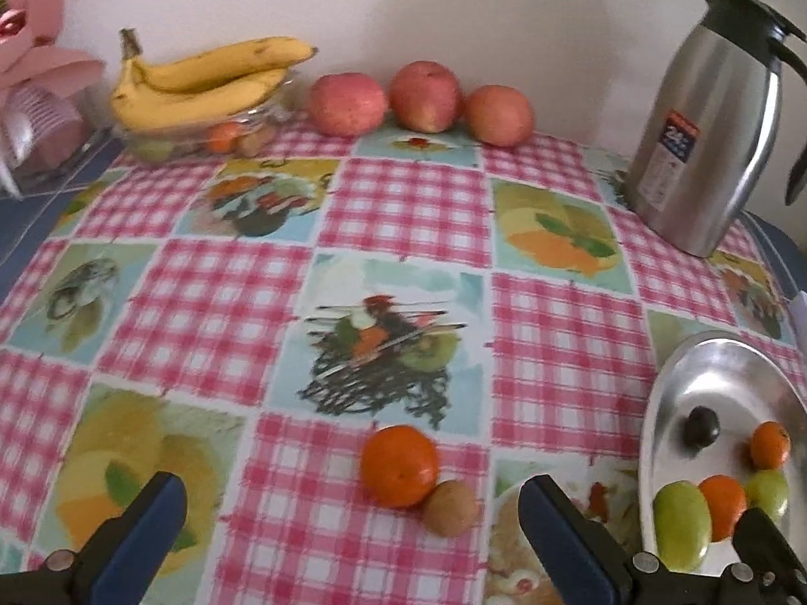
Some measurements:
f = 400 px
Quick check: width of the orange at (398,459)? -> roughly 34 mm
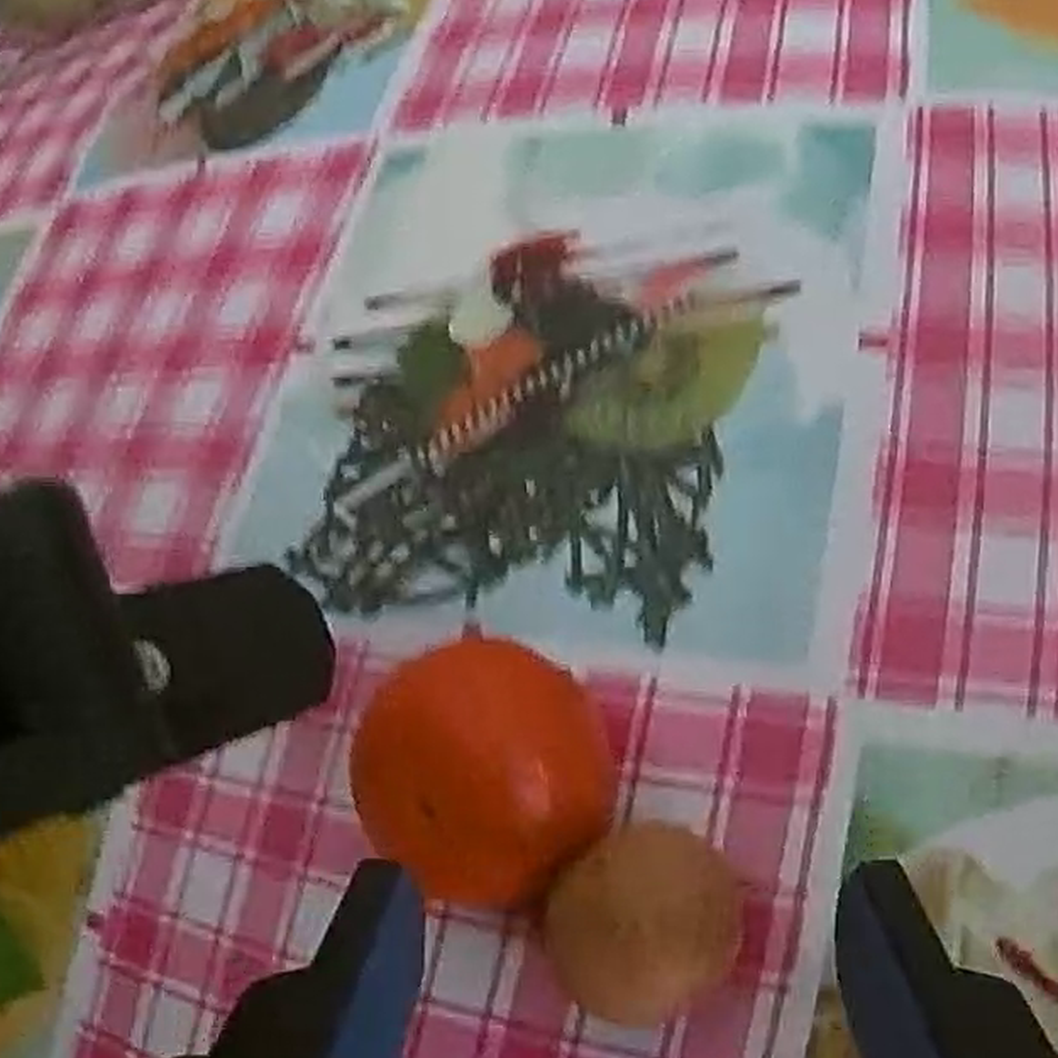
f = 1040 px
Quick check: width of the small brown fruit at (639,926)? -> roughly 26 mm
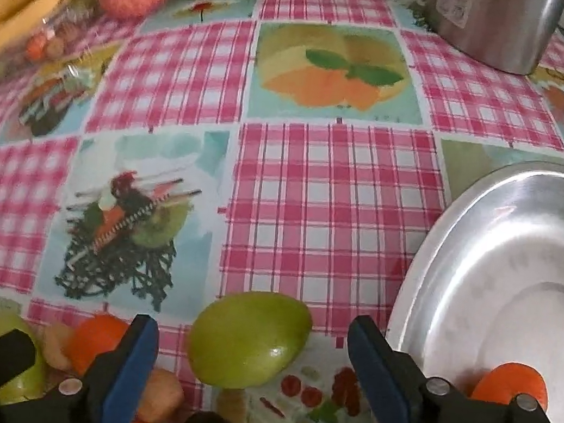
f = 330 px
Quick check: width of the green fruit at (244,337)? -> roughly 51 mm
